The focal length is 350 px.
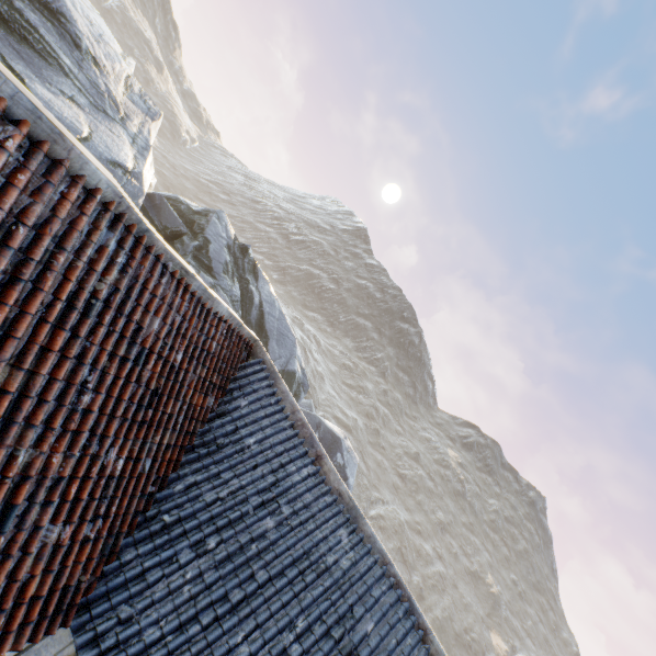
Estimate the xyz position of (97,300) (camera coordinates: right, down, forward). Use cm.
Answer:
(-238, -29, 359)

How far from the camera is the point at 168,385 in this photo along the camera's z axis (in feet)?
16.3

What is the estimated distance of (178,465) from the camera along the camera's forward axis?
5451 mm

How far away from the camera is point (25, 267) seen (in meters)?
2.88

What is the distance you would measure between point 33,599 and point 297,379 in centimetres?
2160

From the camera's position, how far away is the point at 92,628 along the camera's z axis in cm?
397

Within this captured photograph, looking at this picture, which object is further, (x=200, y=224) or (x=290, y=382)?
(x=290, y=382)

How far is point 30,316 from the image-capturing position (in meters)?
2.96

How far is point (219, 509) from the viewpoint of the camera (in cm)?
528

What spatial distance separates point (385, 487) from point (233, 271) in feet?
145

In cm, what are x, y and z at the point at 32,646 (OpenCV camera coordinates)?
(-385, 414, 457)

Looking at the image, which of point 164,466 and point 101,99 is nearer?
point 164,466

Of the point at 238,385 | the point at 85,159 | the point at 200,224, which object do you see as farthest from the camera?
the point at 200,224

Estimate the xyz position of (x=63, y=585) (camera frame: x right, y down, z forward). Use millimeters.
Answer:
(-2852, 2761, 3774)

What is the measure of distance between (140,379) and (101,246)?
1.71m

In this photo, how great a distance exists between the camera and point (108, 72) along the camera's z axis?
16123 millimetres

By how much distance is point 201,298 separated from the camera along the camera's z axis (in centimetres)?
544

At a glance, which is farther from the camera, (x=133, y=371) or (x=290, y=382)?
(x=290, y=382)

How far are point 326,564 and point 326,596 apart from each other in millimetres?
382

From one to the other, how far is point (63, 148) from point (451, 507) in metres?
81.3

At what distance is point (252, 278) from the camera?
23.1 meters

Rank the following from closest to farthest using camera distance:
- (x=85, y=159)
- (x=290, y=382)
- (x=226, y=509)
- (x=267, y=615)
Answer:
(x=85, y=159)
(x=267, y=615)
(x=226, y=509)
(x=290, y=382)

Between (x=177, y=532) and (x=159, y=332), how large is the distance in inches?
109
